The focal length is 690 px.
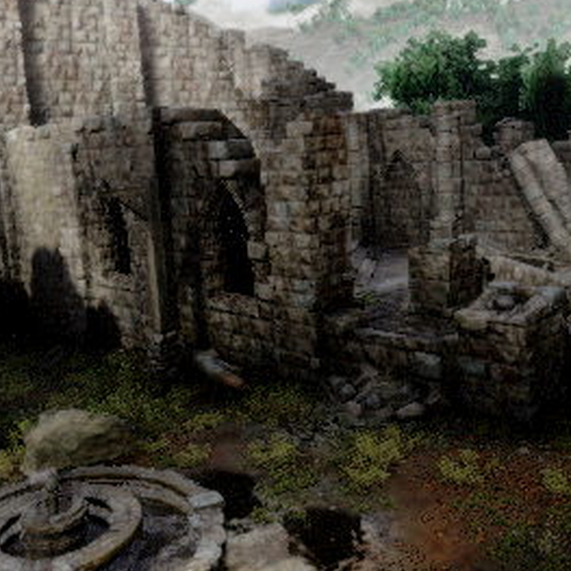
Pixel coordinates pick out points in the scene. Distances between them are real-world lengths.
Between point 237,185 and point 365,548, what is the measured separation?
31.0 ft

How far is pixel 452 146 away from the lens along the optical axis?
91.0ft

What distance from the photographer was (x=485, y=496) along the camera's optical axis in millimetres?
9899

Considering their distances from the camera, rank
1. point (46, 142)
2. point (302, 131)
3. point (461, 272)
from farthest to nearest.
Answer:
point (46, 142) > point (461, 272) > point (302, 131)

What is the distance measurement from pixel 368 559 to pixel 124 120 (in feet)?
45.9

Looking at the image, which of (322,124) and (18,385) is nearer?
(322,124)

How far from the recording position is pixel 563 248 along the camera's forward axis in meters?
24.9

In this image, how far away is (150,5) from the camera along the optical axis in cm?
2858

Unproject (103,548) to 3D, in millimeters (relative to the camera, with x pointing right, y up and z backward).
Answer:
(-2115, -2980, -8229)

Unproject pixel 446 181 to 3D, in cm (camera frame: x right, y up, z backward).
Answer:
(645, 433, -2798)

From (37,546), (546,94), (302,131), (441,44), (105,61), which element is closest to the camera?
(37,546)

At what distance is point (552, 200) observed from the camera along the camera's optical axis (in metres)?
25.3

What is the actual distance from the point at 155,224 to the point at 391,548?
9.33 metres

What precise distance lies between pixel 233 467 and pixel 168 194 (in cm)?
886

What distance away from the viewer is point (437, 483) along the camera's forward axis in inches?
406

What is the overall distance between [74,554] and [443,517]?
4674mm

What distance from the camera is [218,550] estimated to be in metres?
8.57

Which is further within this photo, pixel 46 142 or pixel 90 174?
pixel 46 142

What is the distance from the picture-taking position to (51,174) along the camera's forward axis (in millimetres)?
22823

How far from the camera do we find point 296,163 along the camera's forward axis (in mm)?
14311

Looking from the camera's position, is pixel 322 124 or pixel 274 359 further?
pixel 274 359

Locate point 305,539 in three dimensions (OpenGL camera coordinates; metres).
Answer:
(0.23, -3.22, -9.27)

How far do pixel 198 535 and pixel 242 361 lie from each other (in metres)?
8.36
